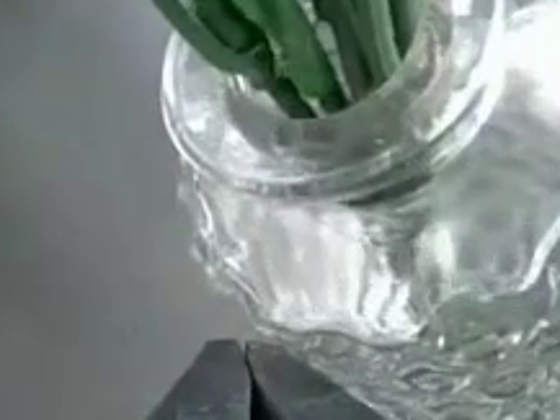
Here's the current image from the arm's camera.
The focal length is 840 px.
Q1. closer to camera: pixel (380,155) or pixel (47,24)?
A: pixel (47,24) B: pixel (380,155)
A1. B

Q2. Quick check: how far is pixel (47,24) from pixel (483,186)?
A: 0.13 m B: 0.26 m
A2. B

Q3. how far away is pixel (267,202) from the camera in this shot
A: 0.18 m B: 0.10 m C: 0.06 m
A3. B

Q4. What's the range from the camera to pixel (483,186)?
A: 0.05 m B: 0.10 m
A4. B

